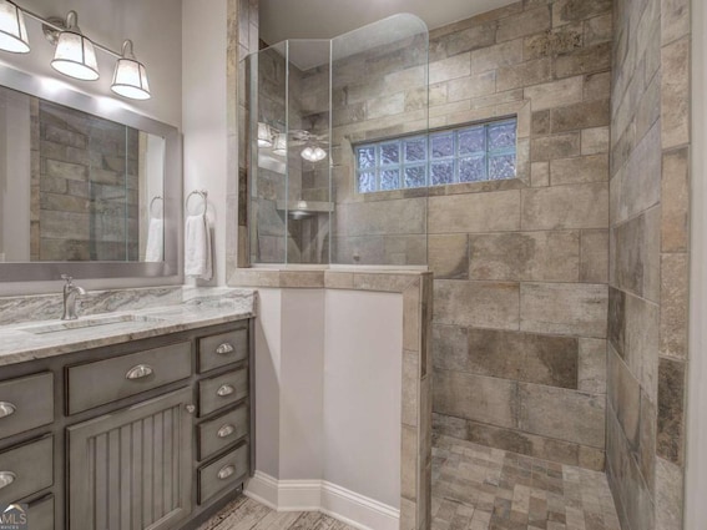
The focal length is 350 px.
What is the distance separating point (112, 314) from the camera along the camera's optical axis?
6.15 feet

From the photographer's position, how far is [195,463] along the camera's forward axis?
1597mm

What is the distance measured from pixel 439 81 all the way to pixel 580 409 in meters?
2.45

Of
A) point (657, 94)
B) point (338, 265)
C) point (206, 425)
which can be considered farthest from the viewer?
point (338, 265)

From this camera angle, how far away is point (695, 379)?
1004 millimetres

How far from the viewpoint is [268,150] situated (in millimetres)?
2338

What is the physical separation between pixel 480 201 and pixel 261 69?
5.62 feet

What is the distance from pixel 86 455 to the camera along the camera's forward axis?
122cm

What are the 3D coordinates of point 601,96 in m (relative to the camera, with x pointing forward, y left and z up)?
(2.18, -1.51, 1.03)

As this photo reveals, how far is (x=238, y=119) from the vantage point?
2098 mm

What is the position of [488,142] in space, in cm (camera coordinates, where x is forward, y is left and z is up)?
(256, -96, 88)

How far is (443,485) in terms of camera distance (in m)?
2.04

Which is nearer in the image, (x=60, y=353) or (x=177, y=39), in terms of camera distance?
(x=60, y=353)

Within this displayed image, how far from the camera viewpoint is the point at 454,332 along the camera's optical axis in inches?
104

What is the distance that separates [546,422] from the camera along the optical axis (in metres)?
2.34

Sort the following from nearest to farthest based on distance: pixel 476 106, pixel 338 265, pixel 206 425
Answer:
pixel 206 425 < pixel 338 265 < pixel 476 106

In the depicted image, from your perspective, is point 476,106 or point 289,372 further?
point 476,106

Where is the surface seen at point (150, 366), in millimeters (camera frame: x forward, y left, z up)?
(1416, 819, -406)

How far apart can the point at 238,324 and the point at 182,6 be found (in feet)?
6.87

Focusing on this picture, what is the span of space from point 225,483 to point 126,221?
1.51 m

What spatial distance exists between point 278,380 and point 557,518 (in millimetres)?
1556

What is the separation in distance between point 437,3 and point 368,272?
2013 mm

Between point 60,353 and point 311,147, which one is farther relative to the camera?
point 311,147
